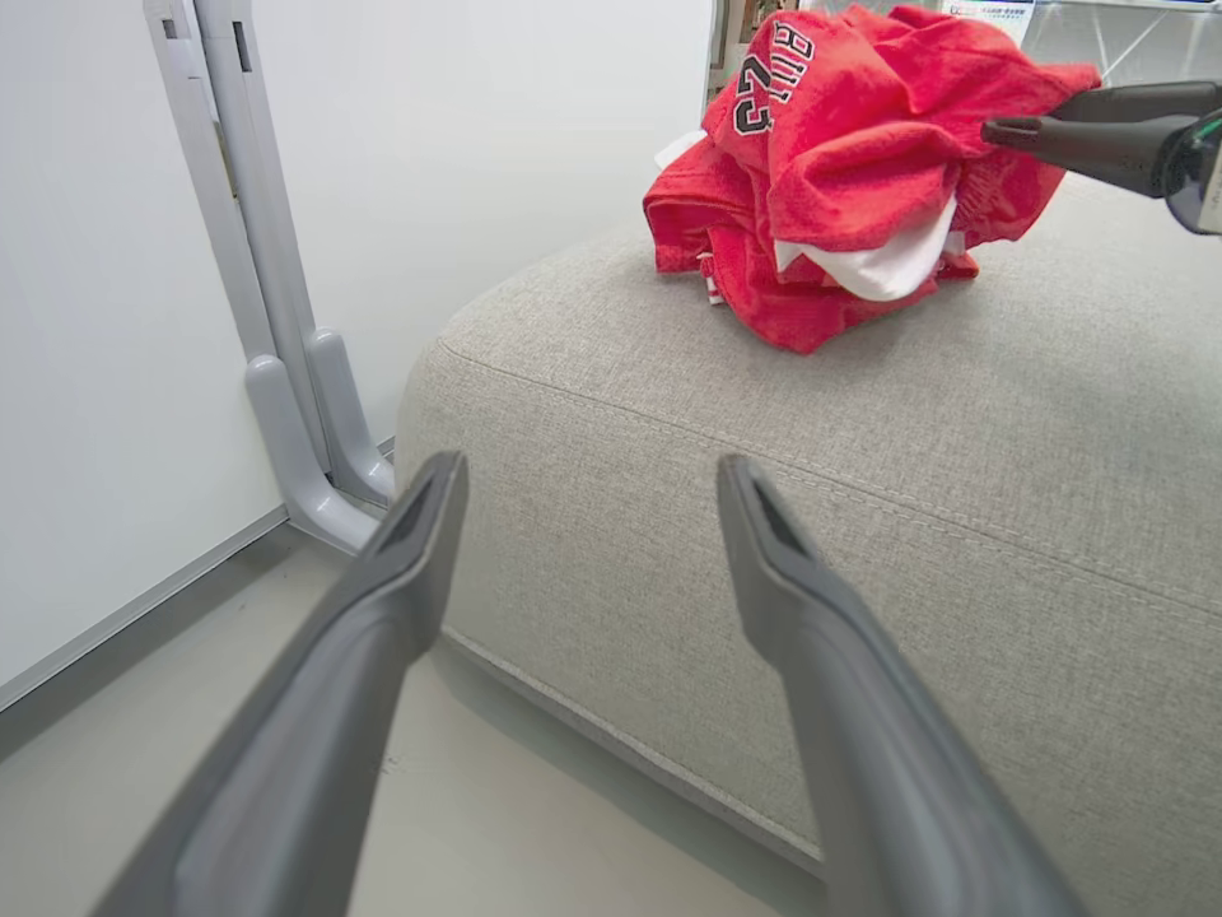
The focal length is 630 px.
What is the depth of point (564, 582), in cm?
35.0
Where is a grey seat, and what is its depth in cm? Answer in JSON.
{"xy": [969, 420], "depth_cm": 27.7}
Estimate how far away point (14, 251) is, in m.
0.387
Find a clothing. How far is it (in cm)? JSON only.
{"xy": [842, 140], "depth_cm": 25.4}
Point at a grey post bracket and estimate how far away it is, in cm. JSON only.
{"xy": [267, 255], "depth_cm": 54.6}
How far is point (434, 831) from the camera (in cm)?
44.6
